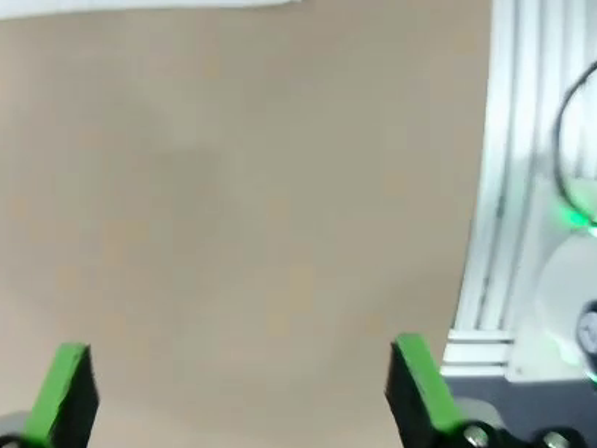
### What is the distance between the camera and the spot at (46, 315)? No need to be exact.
~16 inches.

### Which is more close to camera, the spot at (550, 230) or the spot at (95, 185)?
The spot at (95, 185).

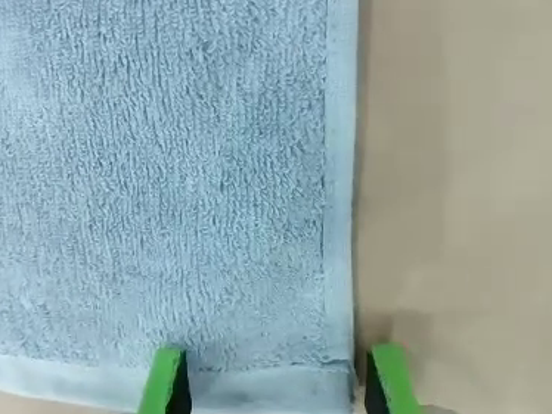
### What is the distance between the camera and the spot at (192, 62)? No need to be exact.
~5 inches.

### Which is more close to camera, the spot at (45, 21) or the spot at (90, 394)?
The spot at (45, 21).

